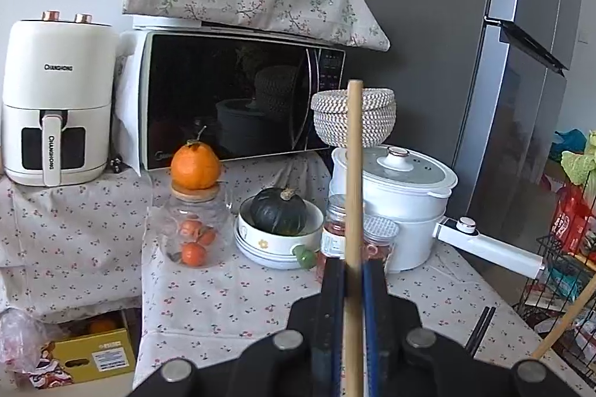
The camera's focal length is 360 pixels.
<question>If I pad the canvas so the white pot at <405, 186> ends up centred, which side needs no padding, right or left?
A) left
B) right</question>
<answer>A</answer>
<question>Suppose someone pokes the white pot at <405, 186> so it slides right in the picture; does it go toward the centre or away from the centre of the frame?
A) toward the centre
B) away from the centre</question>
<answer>B</answer>
